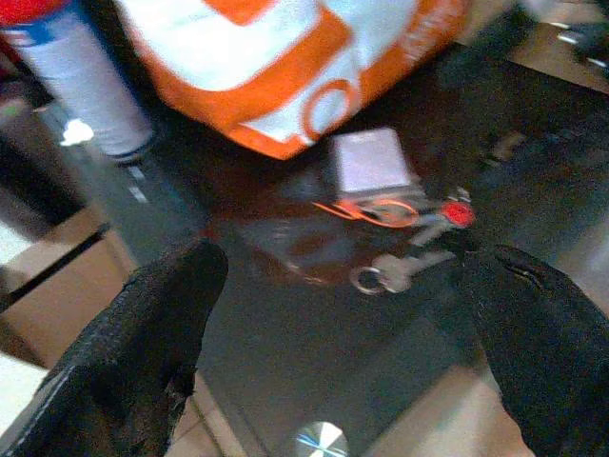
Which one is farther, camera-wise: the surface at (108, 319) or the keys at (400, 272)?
keys at (400, 272)
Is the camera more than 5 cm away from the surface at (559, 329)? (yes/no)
yes
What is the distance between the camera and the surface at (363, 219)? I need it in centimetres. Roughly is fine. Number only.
31
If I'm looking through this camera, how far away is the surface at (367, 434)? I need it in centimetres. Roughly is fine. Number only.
23
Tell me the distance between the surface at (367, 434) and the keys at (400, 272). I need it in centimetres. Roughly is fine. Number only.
11
